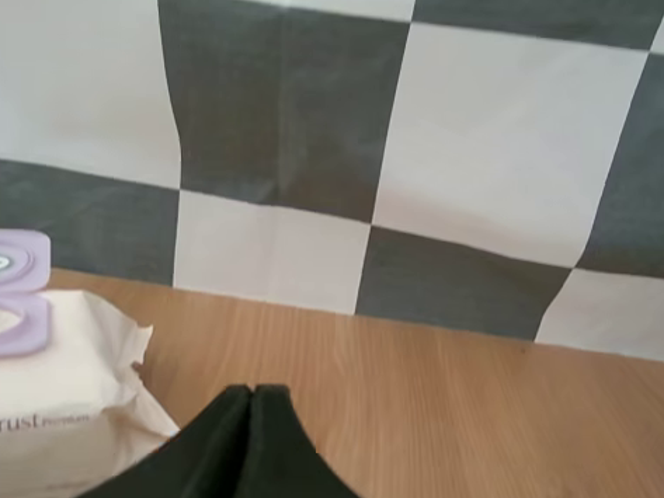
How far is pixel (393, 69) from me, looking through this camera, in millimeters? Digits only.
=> 353
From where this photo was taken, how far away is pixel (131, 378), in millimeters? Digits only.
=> 284
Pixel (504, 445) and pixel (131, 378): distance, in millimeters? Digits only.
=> 239
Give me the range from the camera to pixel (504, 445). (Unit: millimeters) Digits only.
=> 357
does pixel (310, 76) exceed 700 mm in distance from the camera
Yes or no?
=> No
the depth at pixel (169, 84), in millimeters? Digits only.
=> 379
